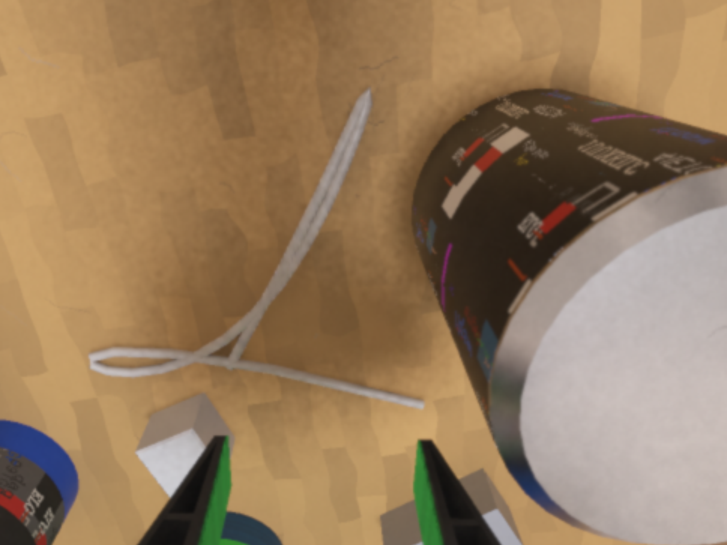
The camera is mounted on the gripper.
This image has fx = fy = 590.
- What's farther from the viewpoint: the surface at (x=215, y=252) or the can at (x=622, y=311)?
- The surface at (x=215, y=252) is further away.
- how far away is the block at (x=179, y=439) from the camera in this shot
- I'd say 201 millimetres.
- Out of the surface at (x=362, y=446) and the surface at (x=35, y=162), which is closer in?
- The surface at (x=35, y=162) is nearer the lens.
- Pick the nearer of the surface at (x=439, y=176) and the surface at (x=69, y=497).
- The surface at (x=439, y=176) is the nearer one.
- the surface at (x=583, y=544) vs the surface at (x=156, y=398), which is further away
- The surface at (x=583, y=544) is the farther one.
